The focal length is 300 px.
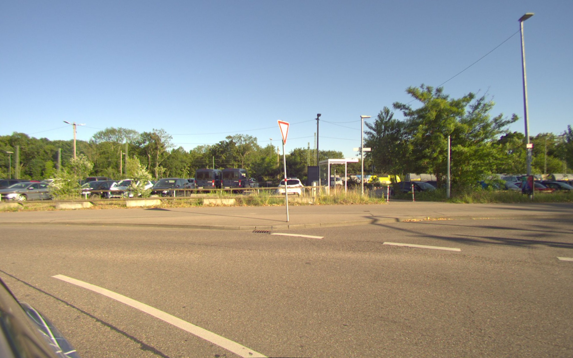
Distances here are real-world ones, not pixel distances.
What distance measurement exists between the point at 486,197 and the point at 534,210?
3147 millimetres

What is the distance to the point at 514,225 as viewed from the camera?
8851 mm

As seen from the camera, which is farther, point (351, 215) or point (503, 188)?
point (503, 188)

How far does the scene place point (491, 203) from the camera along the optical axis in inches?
552

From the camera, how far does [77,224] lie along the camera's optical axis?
10.9m

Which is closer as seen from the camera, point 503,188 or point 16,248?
point 16,248

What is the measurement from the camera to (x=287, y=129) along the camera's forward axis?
31.5 ft

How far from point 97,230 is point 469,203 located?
15.7 m

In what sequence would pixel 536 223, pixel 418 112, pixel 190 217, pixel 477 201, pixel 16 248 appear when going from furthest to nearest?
1. pixel 418 112
2. pixel 477 201
3. pixel 190 217
4. pixel 536 223
5. pixel 16 248

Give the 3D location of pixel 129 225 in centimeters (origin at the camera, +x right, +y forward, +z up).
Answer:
(-527, 1033, -160)

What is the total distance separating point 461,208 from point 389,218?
434 centimetres

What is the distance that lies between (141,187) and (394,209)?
1417 centimetres

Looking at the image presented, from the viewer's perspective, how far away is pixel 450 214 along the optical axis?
35.5 ft

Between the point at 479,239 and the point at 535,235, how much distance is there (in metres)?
1.41

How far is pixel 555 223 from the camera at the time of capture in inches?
359

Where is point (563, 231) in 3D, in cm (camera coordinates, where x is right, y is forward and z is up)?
(719, 762, -134)

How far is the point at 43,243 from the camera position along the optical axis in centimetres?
762

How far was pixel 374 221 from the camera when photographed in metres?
9.85

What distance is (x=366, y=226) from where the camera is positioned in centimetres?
933

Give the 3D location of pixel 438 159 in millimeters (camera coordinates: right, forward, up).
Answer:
(9821, 18692, 1146)

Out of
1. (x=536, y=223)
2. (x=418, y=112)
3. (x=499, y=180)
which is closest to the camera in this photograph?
(x=536, y=223)

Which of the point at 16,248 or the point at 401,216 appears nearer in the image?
the point at 16,248

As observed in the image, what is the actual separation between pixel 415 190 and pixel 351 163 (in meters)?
4.37
